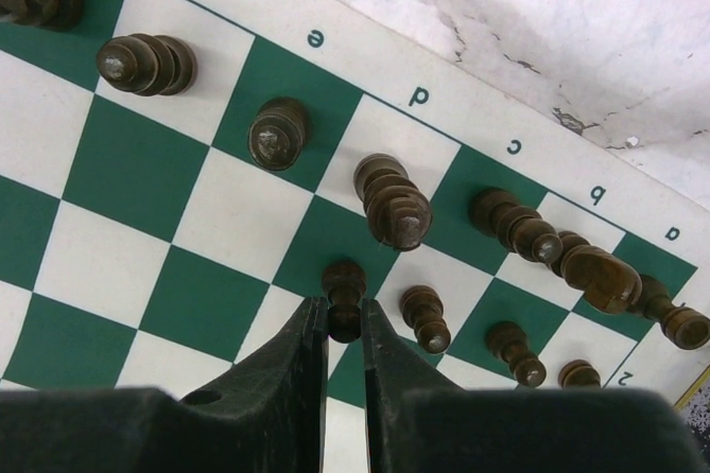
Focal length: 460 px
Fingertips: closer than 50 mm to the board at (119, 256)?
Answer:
nope
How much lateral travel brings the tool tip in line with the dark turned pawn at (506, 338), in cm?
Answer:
6.1 right
